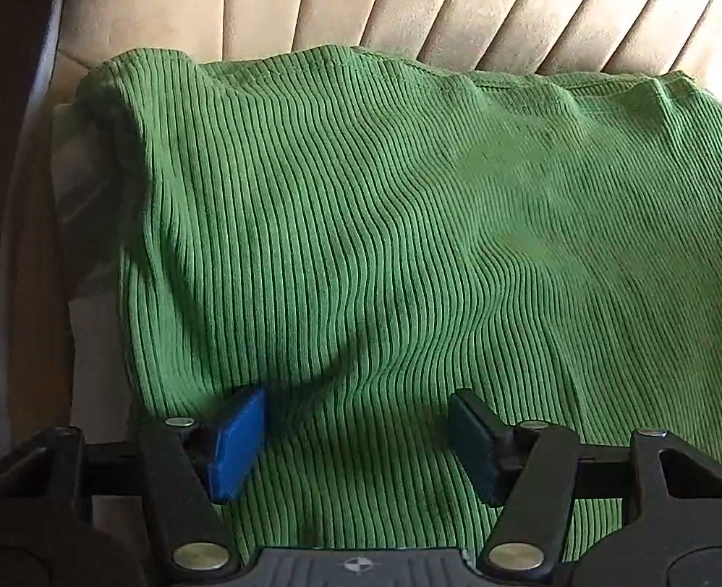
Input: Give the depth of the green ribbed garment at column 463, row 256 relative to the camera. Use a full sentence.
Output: The camera depth at the green ribbed garment at column 463, row 256 is 17.7 centimetres.
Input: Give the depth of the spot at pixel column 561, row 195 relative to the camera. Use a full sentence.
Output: The camera depth at the spot at pixel column 561, row 195 is 21.0 centimetres.
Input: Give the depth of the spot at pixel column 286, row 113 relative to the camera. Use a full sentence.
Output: The camera depth at the spot at pixel column 286, row 113 is 17.2 centimetres.
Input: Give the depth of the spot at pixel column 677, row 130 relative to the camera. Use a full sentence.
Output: The camera depth at the spot at pixel column 677, row 130 is 22.6 centimetres.
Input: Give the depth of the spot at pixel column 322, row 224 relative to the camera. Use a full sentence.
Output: The camera depth at the spot at pixel column 322, row 224 is 15.7 centimetres.
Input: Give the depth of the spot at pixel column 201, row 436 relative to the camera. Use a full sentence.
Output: The camera depth at the spot at pixel column 201, row 436 is 10.3 centimetres.
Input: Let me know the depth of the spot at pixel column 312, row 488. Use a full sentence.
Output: Along the camera's viewing axis, the spot at pixel column 312, row 488 is 14.6 centimetres out.
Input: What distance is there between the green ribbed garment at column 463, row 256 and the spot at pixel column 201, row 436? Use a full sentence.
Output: The vector from the green ribbed garment at column 463, row 256 to the spot at pixel column 201, row 436 has a length of 10.8 centimetres.
